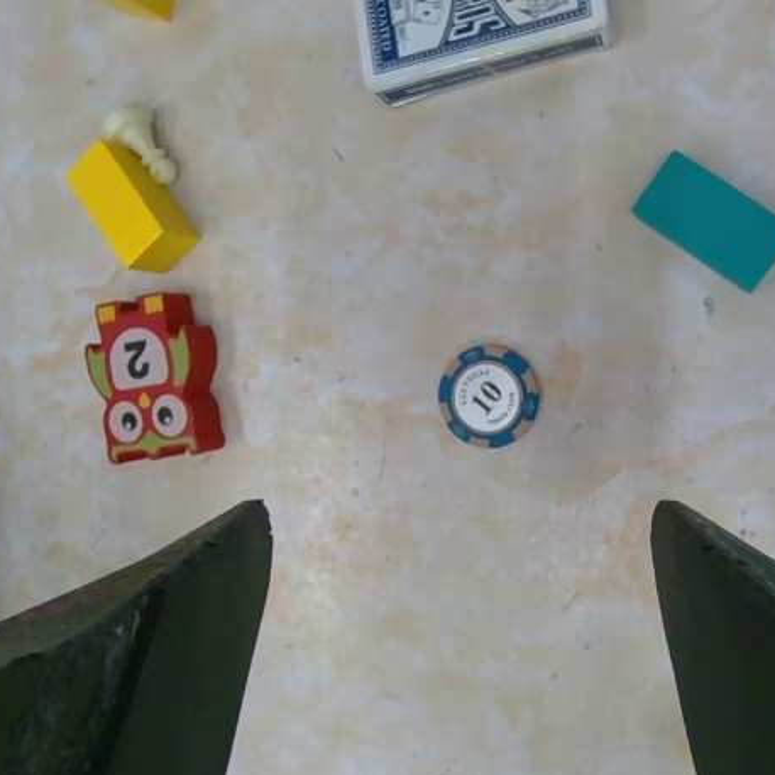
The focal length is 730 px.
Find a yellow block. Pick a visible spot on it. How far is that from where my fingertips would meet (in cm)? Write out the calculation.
Where the fingertips would meet: pixel (461, 512), depth ~ 14.9 cm
Yellow block: pixel (134, 210), depth ~ 29.6 cm
Forward = object depth - fingertip depth = 29.6 - 14.9 = 14.7 cm
Right of the fingertips ~ -13.7 cm
Down from the fingertips ~ -10.2 cm
Straight-line distance = sqrt(forward**2 + right**2 + down**2) = sqrt(14.7**2 + (-13.7)**2 + (-10.2)**2) = 22.5 cm
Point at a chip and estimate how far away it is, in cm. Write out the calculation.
Location: (488, 381)
Edges: (461, 439), (518, 353)
Apparent size = sqrt((518 - 461)**2 + (439 - 353)**2) = 103 px
Actual size ~ 4.1 cm
Depth = focal length * actual size / apparent size = 730 * 4.1 / 103 = 29.1 cm
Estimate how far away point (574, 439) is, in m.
0.28
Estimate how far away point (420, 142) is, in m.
0.28
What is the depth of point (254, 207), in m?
0.31
